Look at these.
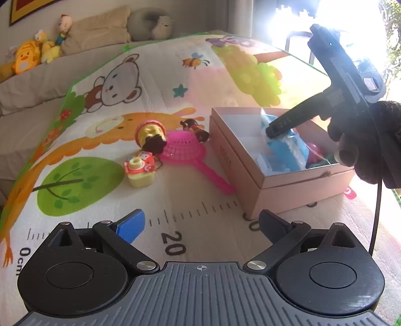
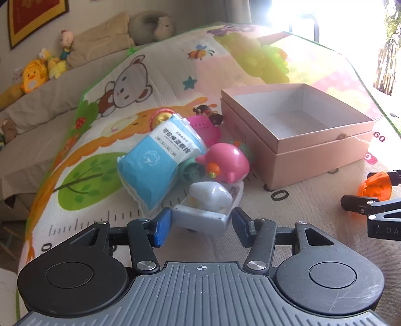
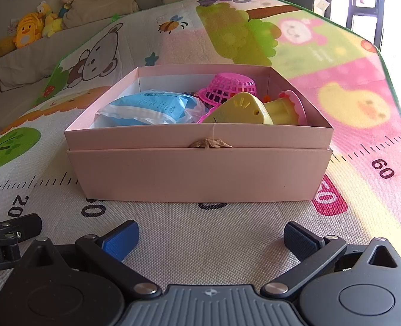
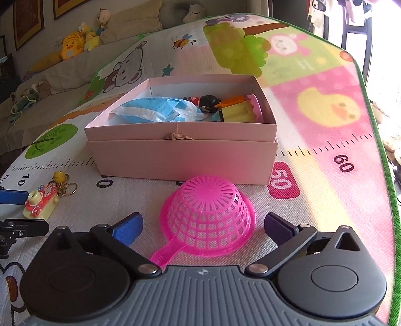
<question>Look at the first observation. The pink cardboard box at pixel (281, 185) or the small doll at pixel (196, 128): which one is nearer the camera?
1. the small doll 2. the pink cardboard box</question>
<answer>2</answer>
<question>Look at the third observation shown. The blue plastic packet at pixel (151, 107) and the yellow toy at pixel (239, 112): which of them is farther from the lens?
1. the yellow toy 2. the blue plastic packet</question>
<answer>2</answer>
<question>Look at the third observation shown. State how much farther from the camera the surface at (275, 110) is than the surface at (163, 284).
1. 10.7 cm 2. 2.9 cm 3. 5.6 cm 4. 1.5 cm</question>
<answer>3</answer>
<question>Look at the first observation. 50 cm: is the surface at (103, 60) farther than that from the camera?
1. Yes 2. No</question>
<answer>1</answer>
